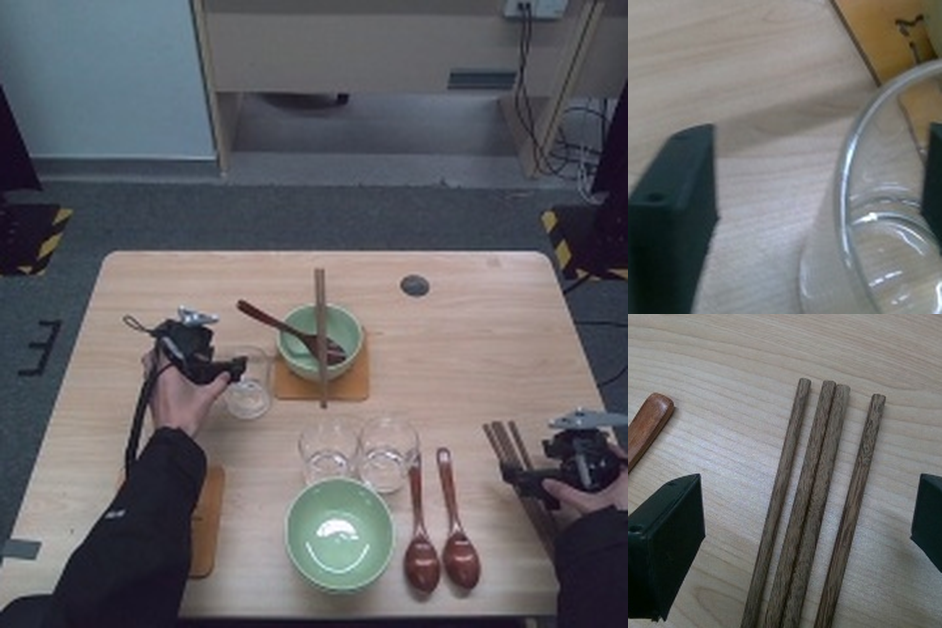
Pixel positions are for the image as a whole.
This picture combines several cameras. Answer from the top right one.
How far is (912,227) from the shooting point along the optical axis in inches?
6.57

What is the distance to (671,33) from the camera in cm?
19.1

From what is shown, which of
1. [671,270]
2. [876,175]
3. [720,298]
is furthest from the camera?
[876,175]

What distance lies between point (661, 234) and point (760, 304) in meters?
0.090

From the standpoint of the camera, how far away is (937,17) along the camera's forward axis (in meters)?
0.160

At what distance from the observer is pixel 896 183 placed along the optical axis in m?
0.171

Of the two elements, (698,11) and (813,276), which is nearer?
(813,276)

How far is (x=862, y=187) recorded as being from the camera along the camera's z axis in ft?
0.557

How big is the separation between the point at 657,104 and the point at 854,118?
0.265ft

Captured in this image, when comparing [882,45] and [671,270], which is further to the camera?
[882,45]

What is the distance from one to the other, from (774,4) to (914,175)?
0.101 meters

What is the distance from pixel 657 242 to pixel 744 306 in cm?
8.8

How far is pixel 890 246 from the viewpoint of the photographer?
0.536 feet

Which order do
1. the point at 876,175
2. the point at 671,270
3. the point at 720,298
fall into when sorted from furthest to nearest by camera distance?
the point at 876,175 → the point at 720,298 → the point at 671,270

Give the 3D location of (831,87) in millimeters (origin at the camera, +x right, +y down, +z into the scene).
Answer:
(20, -30, 188)

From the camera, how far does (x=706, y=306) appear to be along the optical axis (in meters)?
0.148

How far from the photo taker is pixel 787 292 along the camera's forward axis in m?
0.153

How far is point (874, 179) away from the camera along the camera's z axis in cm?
17.1

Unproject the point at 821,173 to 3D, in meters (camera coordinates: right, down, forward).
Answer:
(0.014, 0.006, 0.172)

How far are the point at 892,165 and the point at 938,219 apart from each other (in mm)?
78

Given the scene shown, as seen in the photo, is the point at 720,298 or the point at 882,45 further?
the point at 882,45

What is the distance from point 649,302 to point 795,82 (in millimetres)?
130

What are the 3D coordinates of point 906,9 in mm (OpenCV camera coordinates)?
(58, -71, 208)
